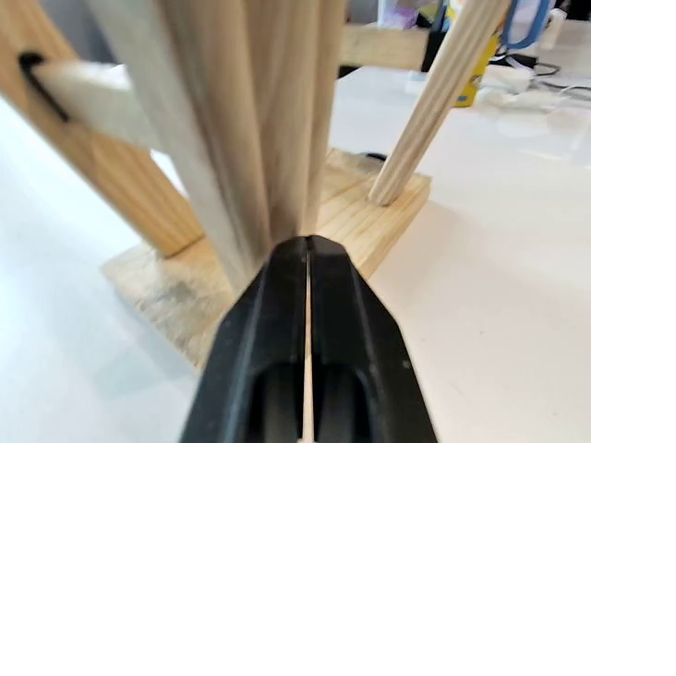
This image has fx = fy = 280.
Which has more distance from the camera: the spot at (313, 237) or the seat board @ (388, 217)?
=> the seat board @ (388, 217)
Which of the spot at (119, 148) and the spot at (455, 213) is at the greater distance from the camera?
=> the spot at (455, 213)
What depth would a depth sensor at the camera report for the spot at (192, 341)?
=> 15.6 centimetres
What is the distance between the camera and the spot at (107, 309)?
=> 18.7 centimetres
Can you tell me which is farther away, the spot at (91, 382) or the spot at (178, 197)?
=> the spot at (178, 197)
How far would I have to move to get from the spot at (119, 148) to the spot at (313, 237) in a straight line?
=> 13.3 centimetres
